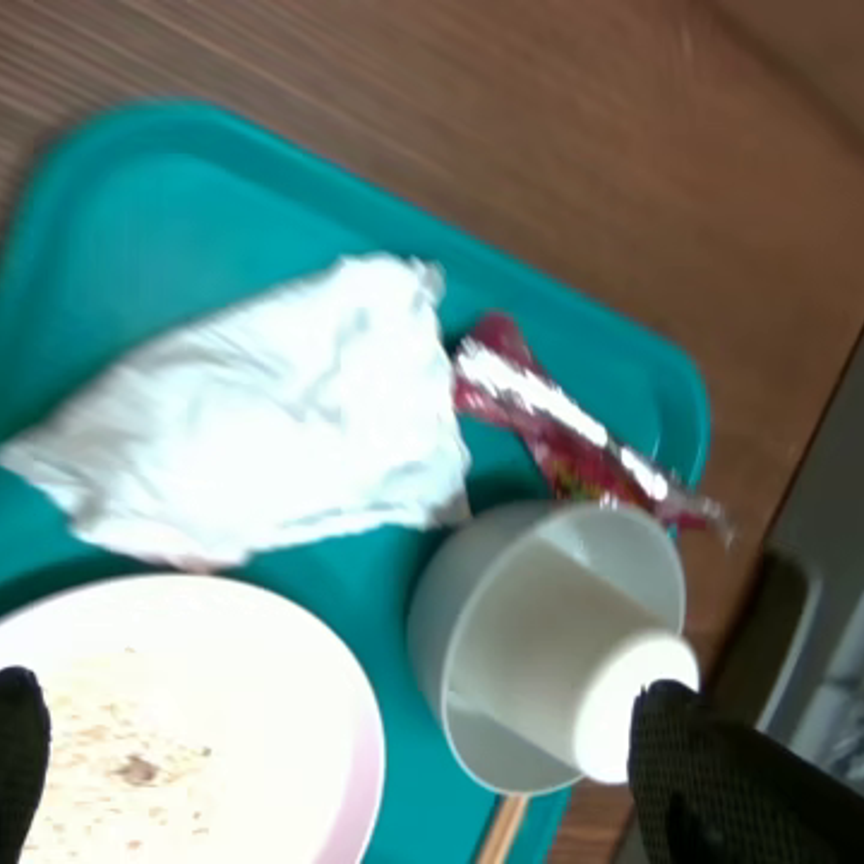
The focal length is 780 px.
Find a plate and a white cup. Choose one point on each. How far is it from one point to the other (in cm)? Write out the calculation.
Plate: at (236, 637), depth ≈ 27.0 cm
White cup: at (567, 646), depth ≈ 26.0 cm
Offset across the image ≈ 11.2 cm
Depth offset = 27.0 - 26.0 = 1.0 cm
Distance = √(offset across the image² + depth offset²) = √(11.2² + 1.0²) = 11.2 cm
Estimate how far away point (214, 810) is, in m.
0.290
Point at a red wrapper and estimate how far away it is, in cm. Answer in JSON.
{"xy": [510, 394], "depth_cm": 30.2}
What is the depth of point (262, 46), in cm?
25.1
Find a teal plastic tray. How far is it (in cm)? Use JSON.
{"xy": [183, 212], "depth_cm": 24.7}
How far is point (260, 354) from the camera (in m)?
0.256
